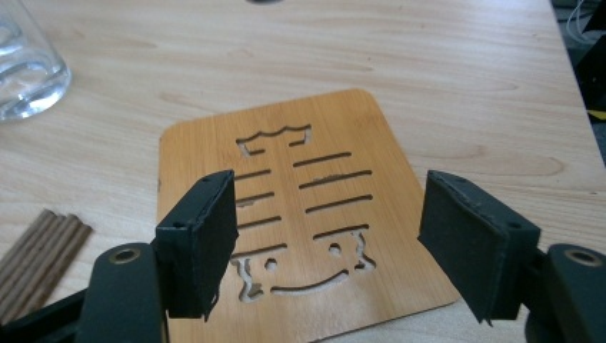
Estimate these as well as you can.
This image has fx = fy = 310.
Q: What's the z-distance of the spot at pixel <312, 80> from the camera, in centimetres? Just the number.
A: 22.2
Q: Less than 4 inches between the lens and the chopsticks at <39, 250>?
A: No.
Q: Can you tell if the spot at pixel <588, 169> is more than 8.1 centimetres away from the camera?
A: Yes.
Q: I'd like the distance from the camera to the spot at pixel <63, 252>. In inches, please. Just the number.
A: 6.1
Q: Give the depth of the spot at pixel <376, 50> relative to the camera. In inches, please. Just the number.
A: 9.4
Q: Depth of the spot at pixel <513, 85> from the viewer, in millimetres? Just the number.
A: 211
